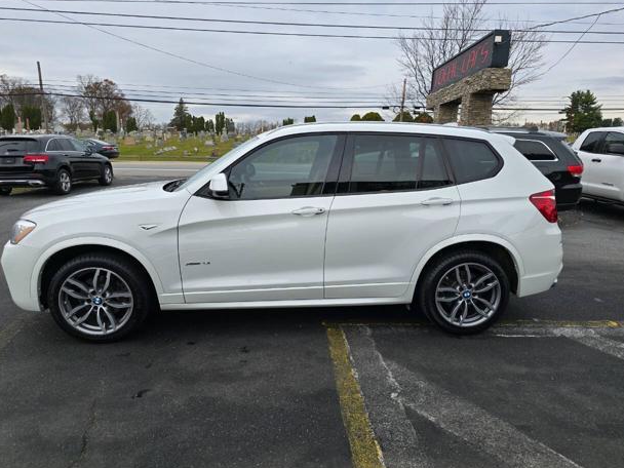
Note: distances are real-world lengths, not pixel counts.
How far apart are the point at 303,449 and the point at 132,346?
185cm

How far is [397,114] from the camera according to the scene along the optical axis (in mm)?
42870

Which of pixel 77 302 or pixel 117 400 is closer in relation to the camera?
pixel 117 400

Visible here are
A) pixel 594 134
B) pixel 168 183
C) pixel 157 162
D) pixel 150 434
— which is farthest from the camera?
pixel 157 162

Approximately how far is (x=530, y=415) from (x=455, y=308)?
1.14 meters

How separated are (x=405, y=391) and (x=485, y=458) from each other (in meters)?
0.70

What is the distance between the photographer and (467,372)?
10.8 ft

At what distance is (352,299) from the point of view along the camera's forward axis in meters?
3.72

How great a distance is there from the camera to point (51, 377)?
124 inches

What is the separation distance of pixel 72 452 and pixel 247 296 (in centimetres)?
157

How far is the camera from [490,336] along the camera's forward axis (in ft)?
12.8

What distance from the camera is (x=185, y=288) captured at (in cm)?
356

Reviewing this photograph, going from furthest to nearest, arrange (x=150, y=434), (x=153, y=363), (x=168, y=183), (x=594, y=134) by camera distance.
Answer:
(x=594, y=134) → (x=168, y=183) → (x=153, y=363) → (x=150, y=434)

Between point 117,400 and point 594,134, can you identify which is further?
point 594,134

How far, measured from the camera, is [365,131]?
3.70 m

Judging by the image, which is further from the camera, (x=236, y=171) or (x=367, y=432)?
(x=236, y=171)

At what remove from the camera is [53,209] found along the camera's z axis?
360cm

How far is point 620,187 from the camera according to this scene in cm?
893

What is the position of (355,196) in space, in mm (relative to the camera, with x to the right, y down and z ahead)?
(350, -301, 3576)

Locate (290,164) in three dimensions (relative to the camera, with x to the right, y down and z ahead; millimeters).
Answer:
(-172, -567, 3640)

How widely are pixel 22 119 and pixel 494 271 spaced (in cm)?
7320

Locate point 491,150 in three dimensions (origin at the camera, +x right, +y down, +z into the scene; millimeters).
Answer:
(1541, -721, 3838)

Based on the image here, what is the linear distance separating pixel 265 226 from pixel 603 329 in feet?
10.5
